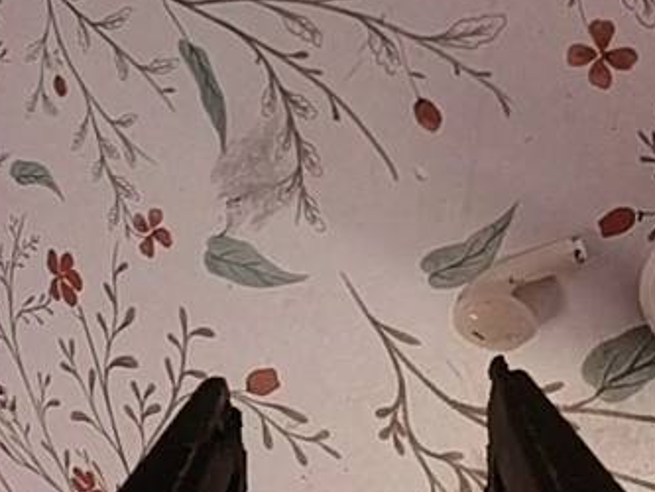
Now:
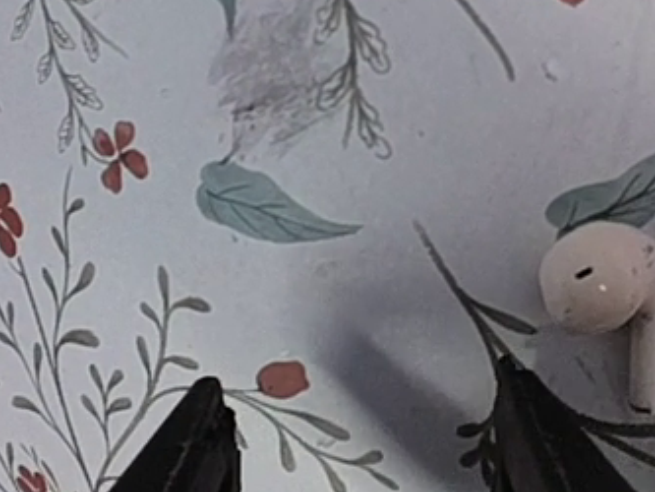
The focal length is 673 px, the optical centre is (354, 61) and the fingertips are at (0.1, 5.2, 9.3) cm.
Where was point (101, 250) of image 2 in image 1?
[139, 298]
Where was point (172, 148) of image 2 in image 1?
[187, 226]
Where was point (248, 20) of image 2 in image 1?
[234, 142]
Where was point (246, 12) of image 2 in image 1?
[233, 137]
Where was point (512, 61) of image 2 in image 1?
[396, 168]
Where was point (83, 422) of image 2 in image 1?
[125, 425]
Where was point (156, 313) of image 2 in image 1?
[178, 340]
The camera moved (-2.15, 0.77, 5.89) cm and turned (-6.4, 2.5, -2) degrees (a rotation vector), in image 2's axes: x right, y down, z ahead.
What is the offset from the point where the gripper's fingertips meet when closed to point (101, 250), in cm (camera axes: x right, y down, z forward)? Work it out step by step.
In image 1: (139, 298)
Lens distortion: too large to triangulate
Depth by eye ≈ 13.0 cm
Right of the camera ≈ -5.3 cm
Down from the camera ≈ 4.0 cm
From the fingertips = (right, down, depth) - fingertips = (-5.3, 4.0, 13.0) - (0.1, 5.2, 9.3) = (-5.4, -1.2, 3.7) cm
Between the fingers? no
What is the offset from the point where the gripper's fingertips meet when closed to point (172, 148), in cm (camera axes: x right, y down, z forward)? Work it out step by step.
In image 1: (187, 226)
Lens distortion: too large to triangulate
Depth by eye ≈ 12.3 cm
Right of the camera = (x - centre x) * depth / focal length = (172 - 354) * 12.3 / 673 = -3.3 cm
Down from the camera = (y - centre y) * depth / focal length = (148 - 61) * 12.3 / 673 = 1.6 cm
From the fingertips = (right, down, depth) - fingertips = (-3.3, 1.6, 12.3) - (0.1, 5.2, 9.3) = (-3.4, -3.6, 3.0) cm
Between the fingers? no
